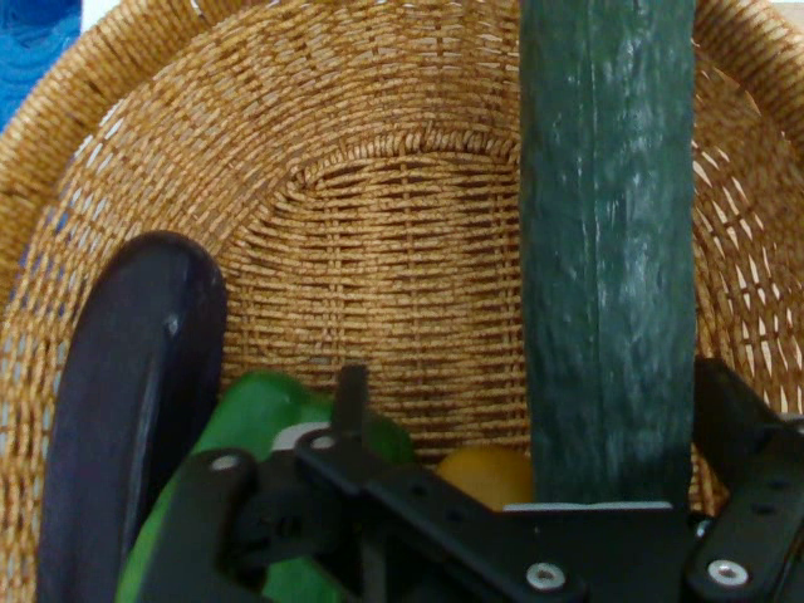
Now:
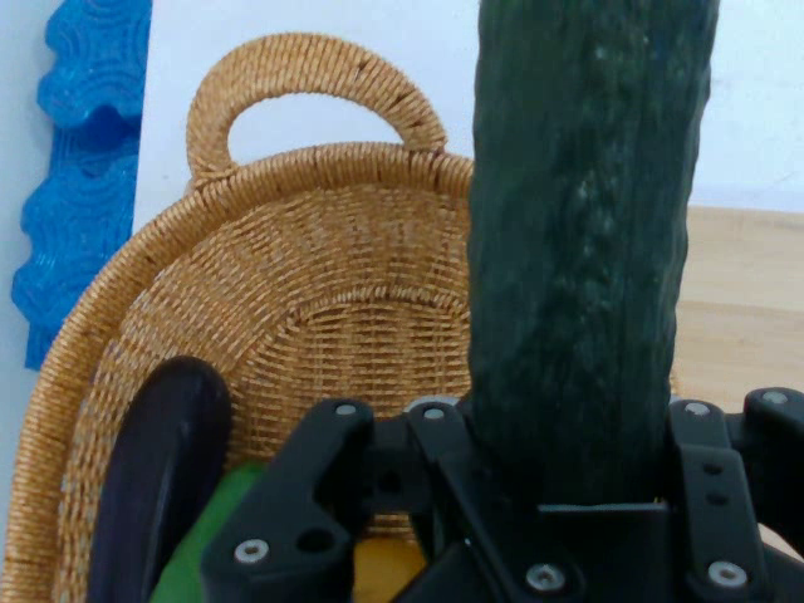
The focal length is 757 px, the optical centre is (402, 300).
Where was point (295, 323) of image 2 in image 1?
[299, 189]
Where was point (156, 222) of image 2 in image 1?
[99, 28]
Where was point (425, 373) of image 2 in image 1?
[481, 243]
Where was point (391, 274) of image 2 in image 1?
[427, 115]
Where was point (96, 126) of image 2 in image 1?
out of view
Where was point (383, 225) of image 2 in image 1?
[416, 43]
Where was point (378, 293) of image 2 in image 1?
[410, 143]
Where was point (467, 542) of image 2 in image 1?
on the gripper
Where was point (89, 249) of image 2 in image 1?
hidden
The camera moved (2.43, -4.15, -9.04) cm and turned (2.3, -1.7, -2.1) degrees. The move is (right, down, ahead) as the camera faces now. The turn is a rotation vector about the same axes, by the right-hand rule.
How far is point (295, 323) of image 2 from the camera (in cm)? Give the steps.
Match in image 1: (299, 189)
Lens distortion: small
With the camera's turn undone = (299, 189) rotated by (-2.3, 1.7, 2.1) degrees = (326, 217)
Shift in y = 217 − 323 = -106 px
Pixels from centre = 217 − 300 = -83 px
Depth = (focal length × move down − pixels from centre × move ahead) ÷ shift = (757 × (-4.15) − (-83) × (-9.04)) ÷ (-106) = (-3141.55 − 750.32) ÷ (-106) = -3891.87 ÷ (-106) = 36.7 cm
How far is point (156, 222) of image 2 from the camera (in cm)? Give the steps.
Match in image 1: (99, 28)
Lens distortion: small
With the camera's turn undone = (99, 28) rotated by (-2.3, 1.7, 2.1) degrees = (138, 54)
Shift in y = 54 − 222 = -168 px
Pixels from centre = 54 − 300 = -246 px
Depth = (focal length × move down − pixels from centre × move ahead) ÷ shift = (757 × (-4.15) − (-246) × (-9.04)) ÷ (-168) = (-3141.55 − 2223.84) ÷ (-168) = -5365.39 ÷ (-168) = 31.9 cm
